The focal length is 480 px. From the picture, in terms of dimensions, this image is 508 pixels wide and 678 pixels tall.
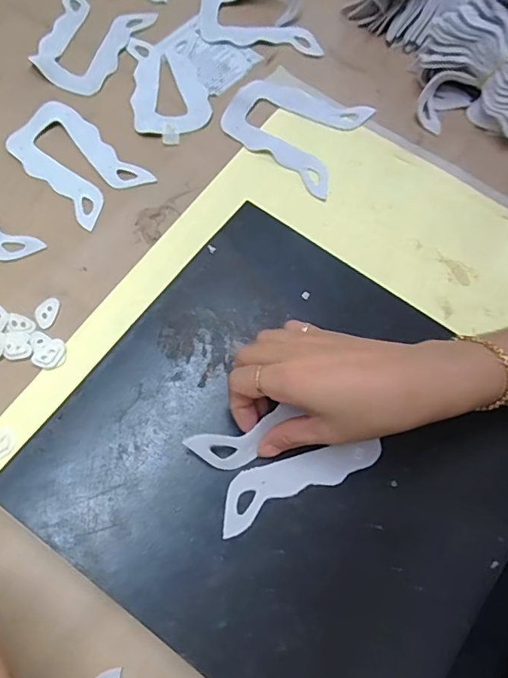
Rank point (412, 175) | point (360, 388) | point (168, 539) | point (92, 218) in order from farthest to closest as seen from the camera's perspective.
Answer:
point (412, 175)
point (92, 218)
point (168, 539)
point (360, 388)

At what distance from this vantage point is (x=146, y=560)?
30.0cm

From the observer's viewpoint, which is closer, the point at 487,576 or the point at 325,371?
the point at 325,371

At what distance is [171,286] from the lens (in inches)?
14.83

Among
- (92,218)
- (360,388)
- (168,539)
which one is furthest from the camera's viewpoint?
(92,218)

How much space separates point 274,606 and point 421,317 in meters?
0.237

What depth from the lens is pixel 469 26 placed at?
46.0cm

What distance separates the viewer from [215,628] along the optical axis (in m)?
0.290

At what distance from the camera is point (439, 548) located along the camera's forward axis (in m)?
0.325

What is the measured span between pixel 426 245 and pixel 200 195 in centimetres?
20.2

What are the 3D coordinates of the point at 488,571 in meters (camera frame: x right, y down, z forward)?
(0.154, 0.155, 0.323)

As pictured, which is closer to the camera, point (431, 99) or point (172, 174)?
point (172, 174)

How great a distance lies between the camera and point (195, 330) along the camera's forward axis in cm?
36.4

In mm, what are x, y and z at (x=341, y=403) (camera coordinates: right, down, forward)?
(49, 38, 280)

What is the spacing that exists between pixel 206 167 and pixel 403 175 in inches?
7.09

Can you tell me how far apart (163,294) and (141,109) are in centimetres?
20.3

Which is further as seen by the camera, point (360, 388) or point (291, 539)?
point (291, 539)

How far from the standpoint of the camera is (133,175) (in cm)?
43.3

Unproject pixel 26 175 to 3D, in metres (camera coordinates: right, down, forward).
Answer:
(-0.202, -0.143, 0.425)

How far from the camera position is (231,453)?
1.059 feet

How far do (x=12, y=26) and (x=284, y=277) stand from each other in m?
0.385

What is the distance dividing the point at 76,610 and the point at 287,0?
0.587 meters

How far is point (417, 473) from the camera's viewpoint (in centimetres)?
34.4
